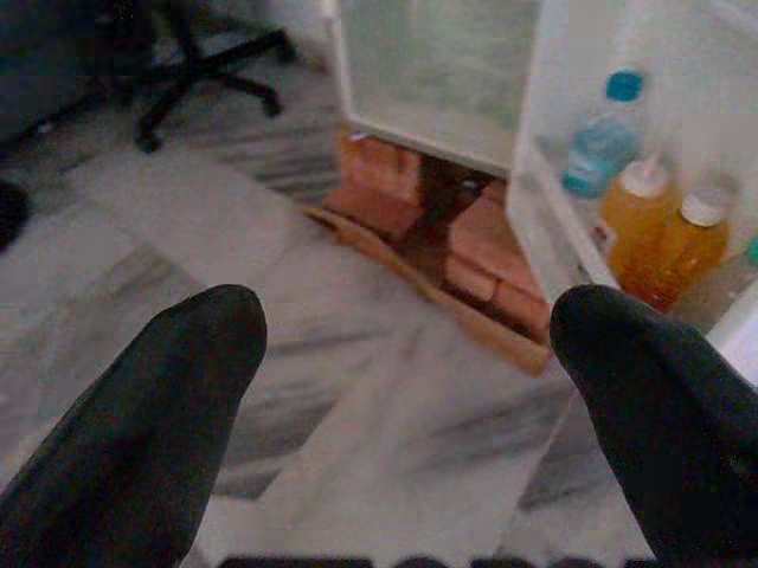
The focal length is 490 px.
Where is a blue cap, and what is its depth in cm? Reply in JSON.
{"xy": [624, 83], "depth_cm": 43.7}
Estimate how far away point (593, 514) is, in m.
0.673
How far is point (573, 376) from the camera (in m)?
0.098
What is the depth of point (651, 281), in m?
0.445
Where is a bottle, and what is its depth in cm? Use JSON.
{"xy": [678, 253], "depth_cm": 41.1}
